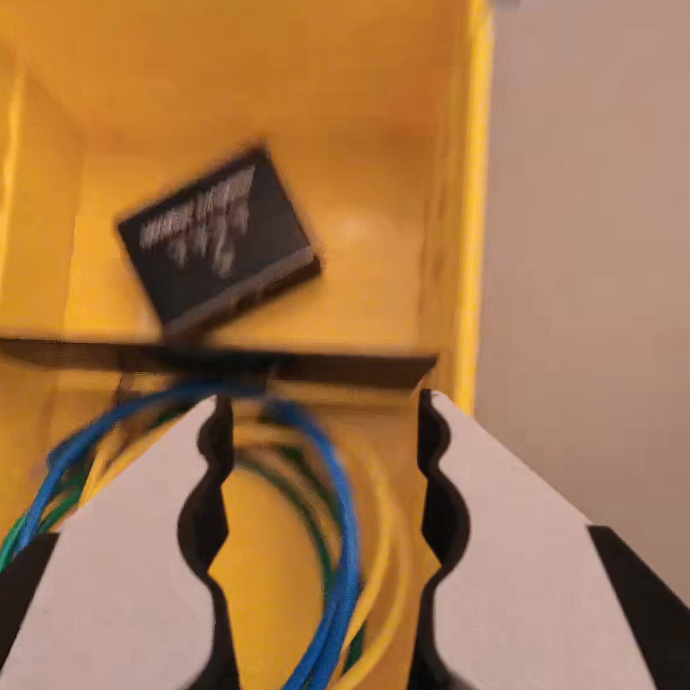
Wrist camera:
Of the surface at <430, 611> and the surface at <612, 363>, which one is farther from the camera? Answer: surface at <612, 363>
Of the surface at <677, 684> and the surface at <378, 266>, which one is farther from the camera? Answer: surface at <378, 266>
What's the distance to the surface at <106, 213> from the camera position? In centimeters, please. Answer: 34
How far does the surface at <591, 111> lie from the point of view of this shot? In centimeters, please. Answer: 33
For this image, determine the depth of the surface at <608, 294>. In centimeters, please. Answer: 31
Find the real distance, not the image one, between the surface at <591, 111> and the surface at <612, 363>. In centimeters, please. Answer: 13
